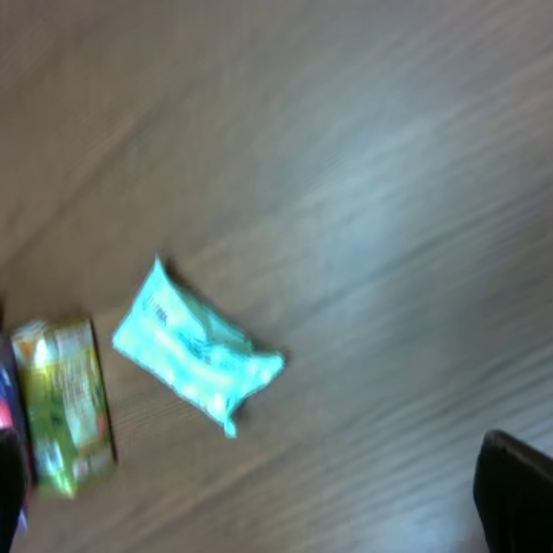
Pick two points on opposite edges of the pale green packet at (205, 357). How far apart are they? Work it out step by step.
Physical size ≈ 11.6 cm
Edges: (134, 302), (251, 392)
Size in the image = sqrt((251 - 134)^2 + (392 - 302)^2) = 148 px
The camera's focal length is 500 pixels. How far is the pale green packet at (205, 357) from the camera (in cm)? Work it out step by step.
Distance = focal length * physical size / size in the image = 500 * 11.6 / 148 = 39.2 cm
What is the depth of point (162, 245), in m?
0.405
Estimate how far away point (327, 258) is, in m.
0.361
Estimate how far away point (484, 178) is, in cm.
32.1
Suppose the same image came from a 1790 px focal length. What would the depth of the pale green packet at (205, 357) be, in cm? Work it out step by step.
Distance = focal length * physical size / size in the image = 1790 * 11.6 / 148 = 140.3 cm
